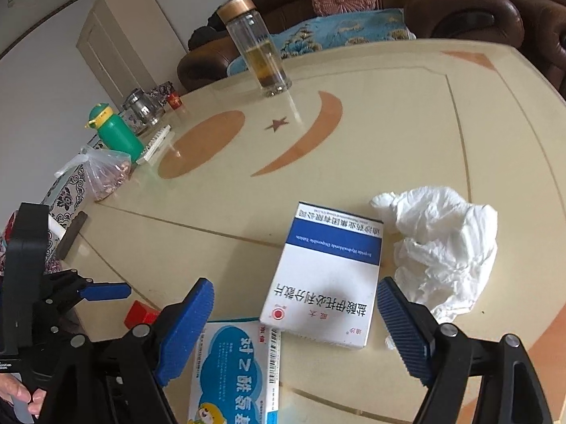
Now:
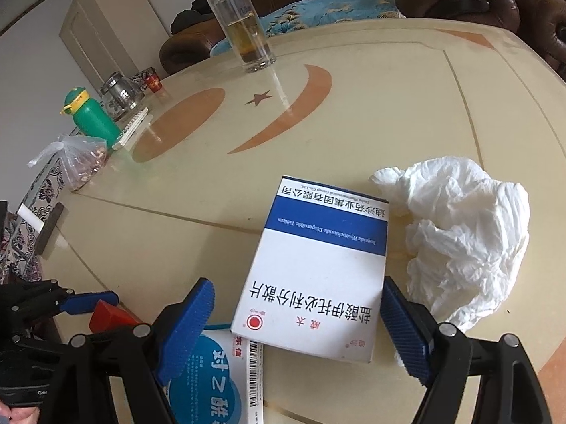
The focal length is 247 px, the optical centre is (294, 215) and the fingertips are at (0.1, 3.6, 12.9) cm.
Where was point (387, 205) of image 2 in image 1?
[382, 225]
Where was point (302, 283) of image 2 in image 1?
[314, 285]
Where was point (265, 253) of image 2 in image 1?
[286, 262]
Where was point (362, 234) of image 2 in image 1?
[361, 248]
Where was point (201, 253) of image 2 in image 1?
[229, 261]
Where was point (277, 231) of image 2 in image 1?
[295, 245]
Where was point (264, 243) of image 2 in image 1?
[285, 255]
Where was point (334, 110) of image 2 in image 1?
[344, 137]
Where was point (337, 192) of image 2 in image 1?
[342, 215]
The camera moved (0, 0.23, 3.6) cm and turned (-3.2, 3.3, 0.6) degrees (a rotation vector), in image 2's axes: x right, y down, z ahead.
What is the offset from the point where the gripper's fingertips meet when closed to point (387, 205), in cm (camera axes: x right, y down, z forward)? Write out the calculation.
Same point in image 1: (382, 225)
Lens distortion: small
Corrected for the turn = (382, 225) rotated by (3.2, -3.3, -0.6) degrees = (366, 210)
Parallax in x = 366 − 387 = -21 px
Pixels from centre = 366 − 294 = 72 px
Depth = (focal length × move right − pixels from centre × move ahead) ÷ parallax = (247 × 0 − 72 × 3.6) ÷ (-21) = (0 − 259.2) ÷ (-21) = -259.2 ÷ (-21) = 12.3 cm
Right of the camera ≈ 4.9 cm
Down from the camera ≈ -0.6 cm
From the fingertips = (right, down, depth) − fingertips = (4.9, -0.6, 12.3) − (0.1, 3.6, 12.9) = (4.8, -4.2, -0.6) cm
Between the fingers? no
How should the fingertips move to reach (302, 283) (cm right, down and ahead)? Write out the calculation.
Same point in image 1: (314, 285)
Lens distortion: small
Corrected for the turn = (314, 285) rotated by (3.2, -3.3, -0.6) degrees = (300, 270)
Parallax in y = 270 − 283 = -13 px
Pixels from centre = 270 − 215 = 55 px
Depth = (focal length × move down − pixels from centre × move ahead) ÷ parallax = (247 × 0.23 − 55 × 3.6) ÷ (-13) = (56.81 − 198) ÷ (-13) = -141.19 ÷ (-13) = 10.9 cm
Right of the camera = (x − centre x) × depth ÷ focal length = (302 − 294) × 10.9 ÷ 247 = 0.4 cm
Down from the camera = (y − centre y) × depth ÷ focal length = (283 − 215) × 10.9 ÷ 247 = 3.0 cm
From the fingertips = (right, down, depth) − fingertips = (0.4, 3.0, 10.9) − (0.1, 3.6, 12.9) = (0.3, -0.6, -2.0) cm
Between the fingers? maybe
